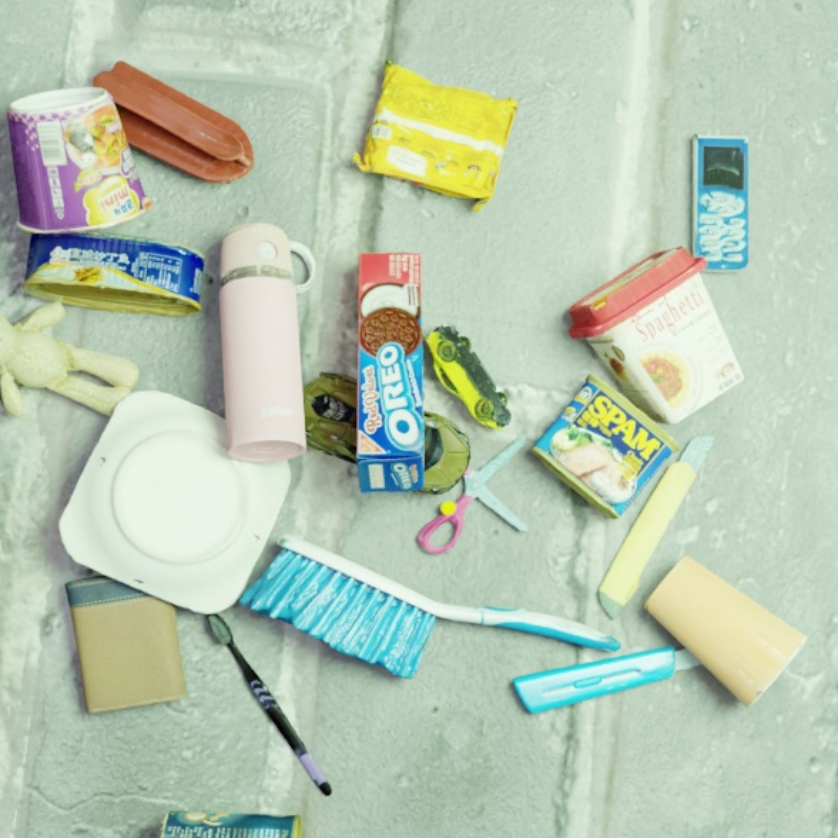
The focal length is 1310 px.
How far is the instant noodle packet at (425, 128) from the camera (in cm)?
115.0
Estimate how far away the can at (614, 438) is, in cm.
113.1
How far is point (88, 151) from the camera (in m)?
1.031
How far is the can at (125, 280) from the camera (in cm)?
111.0
